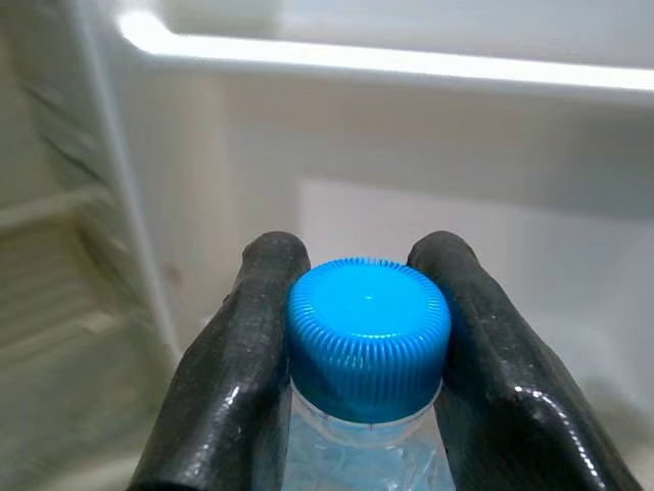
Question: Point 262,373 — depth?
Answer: About 0.057m from the camera.

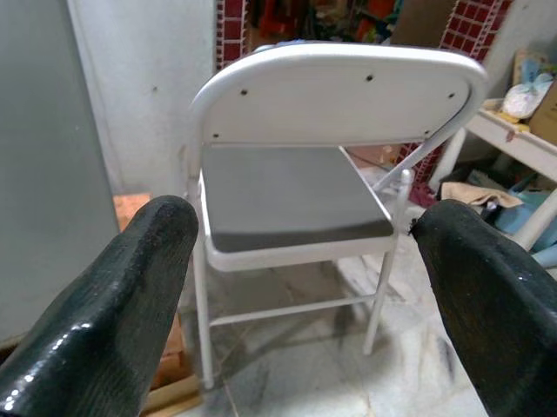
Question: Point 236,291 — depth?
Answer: About 1.024m from the camera.

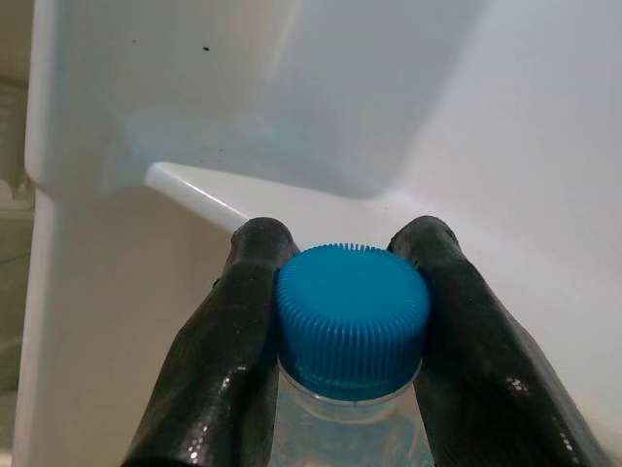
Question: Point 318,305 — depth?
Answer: About 0.066m from the camera.

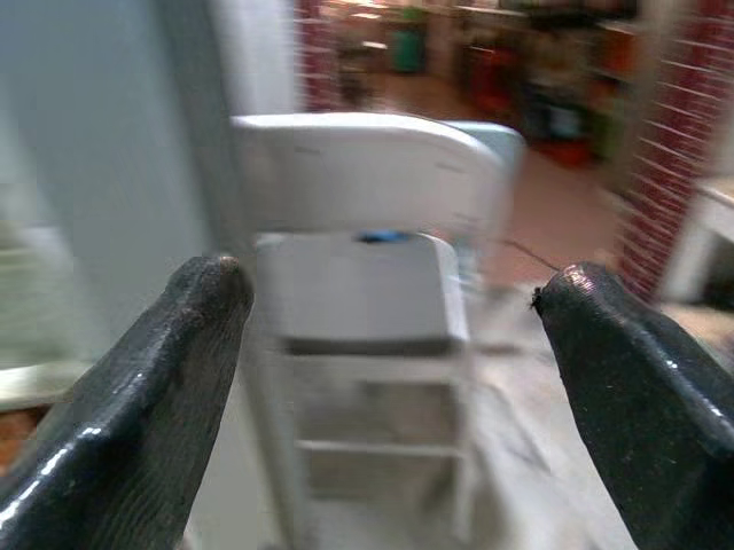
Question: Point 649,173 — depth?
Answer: About 1.272m from the camera.

